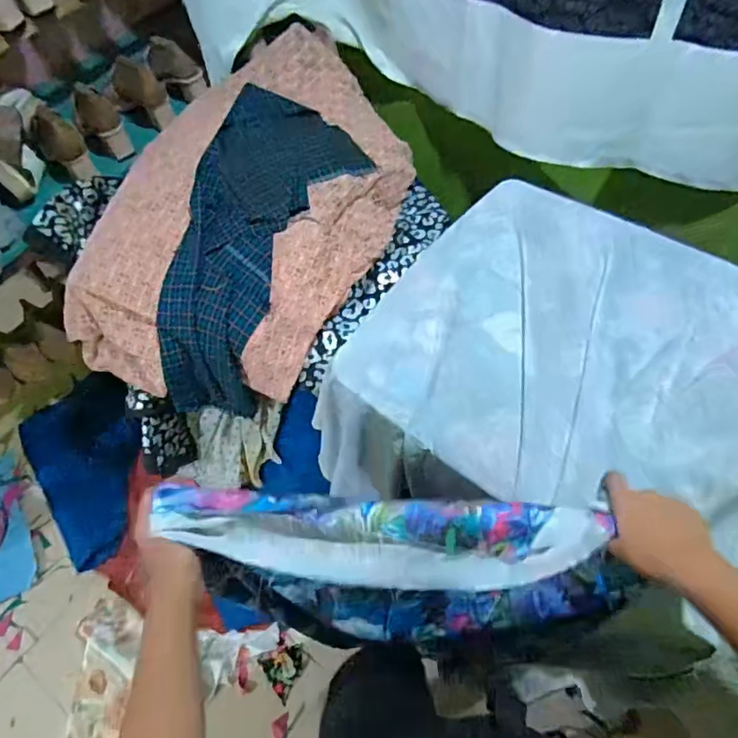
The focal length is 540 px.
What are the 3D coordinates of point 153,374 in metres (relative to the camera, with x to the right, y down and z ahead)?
(-0.369, 0.010, 0.927)

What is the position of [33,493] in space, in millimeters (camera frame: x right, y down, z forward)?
(-883, 326, 1423)

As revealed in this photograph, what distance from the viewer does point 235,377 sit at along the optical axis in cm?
92.3

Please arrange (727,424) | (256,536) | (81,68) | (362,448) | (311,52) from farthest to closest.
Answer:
(81,68), (311,52), (362,448), (727,424), (256,536)

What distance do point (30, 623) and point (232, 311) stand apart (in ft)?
3.265

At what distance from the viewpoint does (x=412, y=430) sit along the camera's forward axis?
0.650 metres

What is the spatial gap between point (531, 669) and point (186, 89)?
1434 millimetres

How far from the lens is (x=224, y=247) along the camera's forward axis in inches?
34.80

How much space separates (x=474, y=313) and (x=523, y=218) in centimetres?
20.3

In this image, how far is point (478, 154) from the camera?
4.396 ft

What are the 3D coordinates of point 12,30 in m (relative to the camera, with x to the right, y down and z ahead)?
(-0.639, -0.605, 0.967)

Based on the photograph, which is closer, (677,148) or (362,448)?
(362,448)

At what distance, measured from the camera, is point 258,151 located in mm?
940

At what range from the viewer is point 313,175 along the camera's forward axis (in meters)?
0.955

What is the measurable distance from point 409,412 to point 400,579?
20.8 centimetres

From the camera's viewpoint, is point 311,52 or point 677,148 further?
point 311,52

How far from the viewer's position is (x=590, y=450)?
24.36 inches

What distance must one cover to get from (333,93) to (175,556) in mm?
975

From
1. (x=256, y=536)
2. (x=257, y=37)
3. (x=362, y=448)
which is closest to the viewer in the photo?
(x=256, y=536)

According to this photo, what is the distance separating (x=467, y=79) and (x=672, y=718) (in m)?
1.344

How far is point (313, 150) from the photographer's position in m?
0.978

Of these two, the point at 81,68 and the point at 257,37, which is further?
the point at 81,68

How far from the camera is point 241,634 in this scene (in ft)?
3.943
